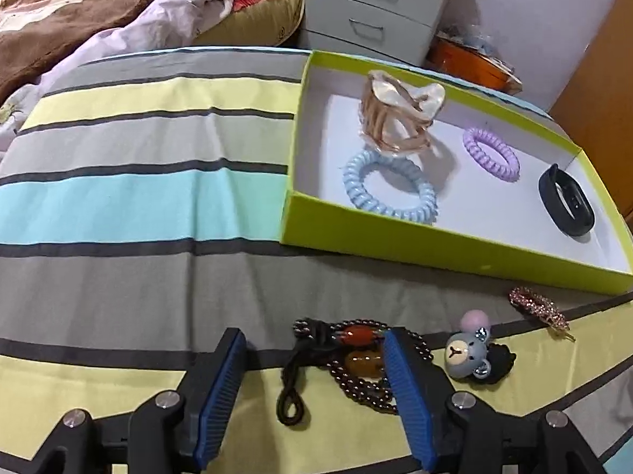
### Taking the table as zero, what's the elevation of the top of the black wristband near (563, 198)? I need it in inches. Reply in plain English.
Measured up from the table, the highest point of the black wristband near (563, 198) is at 0.7in.

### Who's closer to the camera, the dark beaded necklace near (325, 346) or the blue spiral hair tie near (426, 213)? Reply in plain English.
Looking at the dark beaded necklace near (325, 346) and the blue spiral hair tie near (426, 213), what sits nearer the lens is the dark beaded necklace.

